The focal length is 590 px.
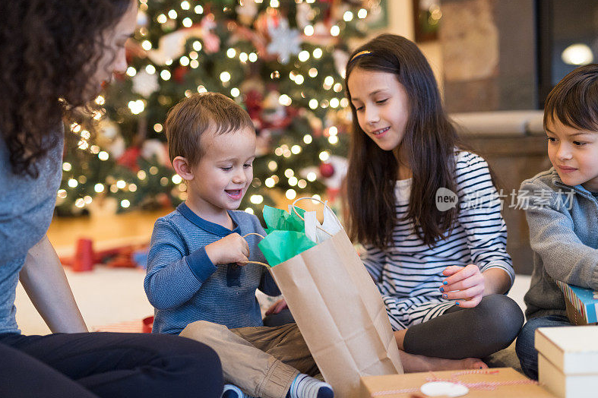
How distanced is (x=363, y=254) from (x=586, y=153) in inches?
23.6

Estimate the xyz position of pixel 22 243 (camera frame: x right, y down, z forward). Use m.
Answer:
(-0.43, 0.07, 0.93)

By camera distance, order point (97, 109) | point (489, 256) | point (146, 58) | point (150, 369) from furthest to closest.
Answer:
point (146, 58) → point (489, 256) → point (97, 109) → point (150, 369)

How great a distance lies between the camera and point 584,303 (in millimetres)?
1082

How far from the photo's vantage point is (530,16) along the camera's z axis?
9.02ft

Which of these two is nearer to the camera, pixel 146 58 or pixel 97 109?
pixel 97 109

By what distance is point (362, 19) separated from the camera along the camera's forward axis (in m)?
2.91

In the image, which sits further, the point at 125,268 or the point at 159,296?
the point at 125,268

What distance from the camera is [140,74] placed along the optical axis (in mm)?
2599

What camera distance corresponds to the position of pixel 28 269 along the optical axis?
1185 millimetres

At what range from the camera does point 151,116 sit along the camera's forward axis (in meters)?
2.74

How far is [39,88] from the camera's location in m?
0.87

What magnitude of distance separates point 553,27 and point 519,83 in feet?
0.93

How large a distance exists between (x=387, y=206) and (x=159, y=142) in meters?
1.56

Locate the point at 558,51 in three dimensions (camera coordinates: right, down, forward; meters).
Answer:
(1.20, -0.68, 2.72)

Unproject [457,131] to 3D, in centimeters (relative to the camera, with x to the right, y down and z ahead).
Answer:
(42, -18, 155)

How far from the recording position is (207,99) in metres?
1.29

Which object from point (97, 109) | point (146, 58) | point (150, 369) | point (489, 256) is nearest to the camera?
point (150, 369)

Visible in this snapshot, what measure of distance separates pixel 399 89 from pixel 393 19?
3168 mm

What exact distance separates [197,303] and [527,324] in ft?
2.29

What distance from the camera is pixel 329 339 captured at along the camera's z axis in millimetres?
1036

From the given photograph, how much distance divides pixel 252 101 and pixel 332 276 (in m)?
1.81
